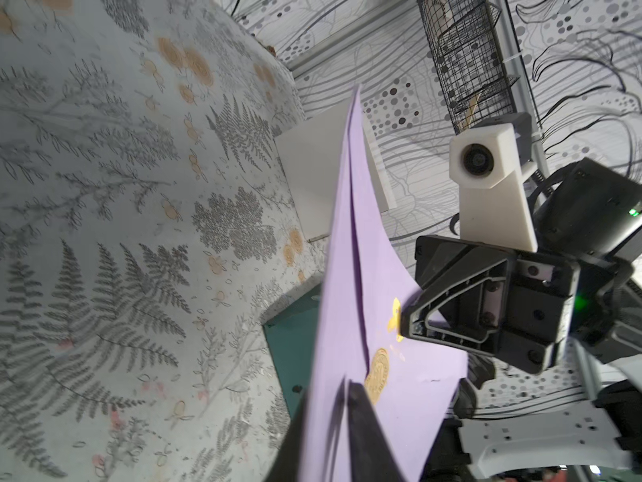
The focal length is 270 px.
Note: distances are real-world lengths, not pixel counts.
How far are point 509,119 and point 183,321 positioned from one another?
26.2cm

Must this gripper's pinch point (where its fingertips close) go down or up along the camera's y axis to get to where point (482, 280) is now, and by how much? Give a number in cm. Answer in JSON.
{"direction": "up", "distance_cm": 2.8}

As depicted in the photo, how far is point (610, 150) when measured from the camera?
0.516 metres

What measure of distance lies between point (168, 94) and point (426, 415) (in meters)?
0.342

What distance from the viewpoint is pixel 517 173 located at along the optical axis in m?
0.161

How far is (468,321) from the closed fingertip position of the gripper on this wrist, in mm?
123

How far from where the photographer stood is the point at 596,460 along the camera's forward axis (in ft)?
1.074

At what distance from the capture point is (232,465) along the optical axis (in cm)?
21.9

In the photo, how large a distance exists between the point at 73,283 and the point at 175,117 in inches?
6.85

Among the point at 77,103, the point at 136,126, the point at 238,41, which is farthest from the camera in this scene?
the point at 238,41

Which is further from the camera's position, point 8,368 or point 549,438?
point 549,438

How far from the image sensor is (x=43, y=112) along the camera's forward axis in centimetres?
17.0

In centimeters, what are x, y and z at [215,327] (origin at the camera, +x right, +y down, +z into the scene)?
(-9.2, 7.1, 24.2)

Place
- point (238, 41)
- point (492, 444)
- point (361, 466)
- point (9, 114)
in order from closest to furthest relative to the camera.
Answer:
point (361, 466)
point (9, 114)
point (492, 444)
point (238, 41)

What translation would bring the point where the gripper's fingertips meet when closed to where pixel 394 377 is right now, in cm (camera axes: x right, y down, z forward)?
(3.8, 2.1, 5.6)

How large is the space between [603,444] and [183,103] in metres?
0.620

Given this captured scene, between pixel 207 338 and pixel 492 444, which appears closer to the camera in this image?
pixel 207 338

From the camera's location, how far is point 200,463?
196mm

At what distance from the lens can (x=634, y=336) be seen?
21.2cm

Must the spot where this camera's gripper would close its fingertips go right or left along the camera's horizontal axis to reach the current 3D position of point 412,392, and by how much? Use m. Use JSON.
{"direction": "right", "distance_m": 0.055}

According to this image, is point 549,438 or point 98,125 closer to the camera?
point 98,125

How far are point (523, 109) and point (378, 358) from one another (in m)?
0.631

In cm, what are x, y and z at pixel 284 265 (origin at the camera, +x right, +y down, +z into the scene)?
(-5.0, 3.2, 37.8)

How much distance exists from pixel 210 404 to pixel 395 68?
0.720 meters

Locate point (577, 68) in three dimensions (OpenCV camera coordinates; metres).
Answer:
(0.493, -0.310, 0.506)

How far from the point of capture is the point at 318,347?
7.5 centimetres

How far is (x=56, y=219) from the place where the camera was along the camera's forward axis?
0.161 m
